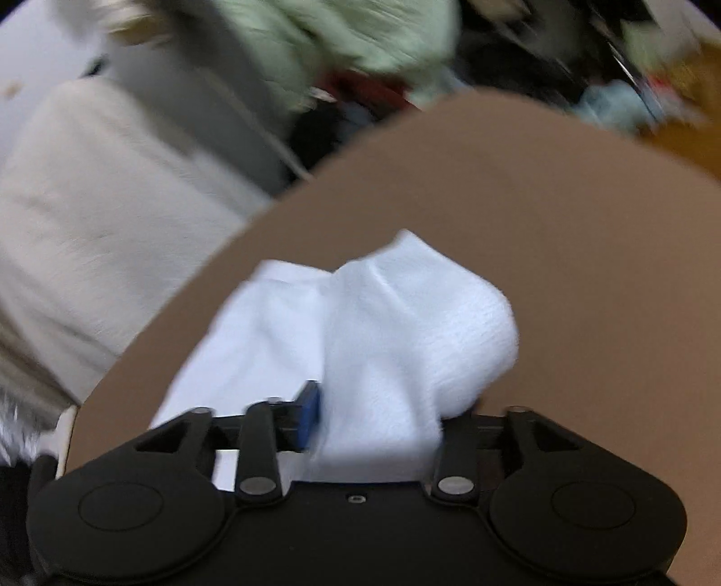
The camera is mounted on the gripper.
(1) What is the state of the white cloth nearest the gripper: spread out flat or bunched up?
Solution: Bunched up, at least in part.
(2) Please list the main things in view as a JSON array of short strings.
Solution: ["black gripper", "white cloth", "brown surface", "pale green fabric", "off-white fabric", "blurred background clutter"]
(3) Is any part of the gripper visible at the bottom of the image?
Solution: Yes, part of the black gripper is visible there.
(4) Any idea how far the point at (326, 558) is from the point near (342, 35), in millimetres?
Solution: 865
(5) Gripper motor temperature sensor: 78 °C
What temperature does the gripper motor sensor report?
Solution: 78 °C
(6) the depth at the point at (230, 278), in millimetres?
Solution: 427
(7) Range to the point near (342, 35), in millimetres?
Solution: 577
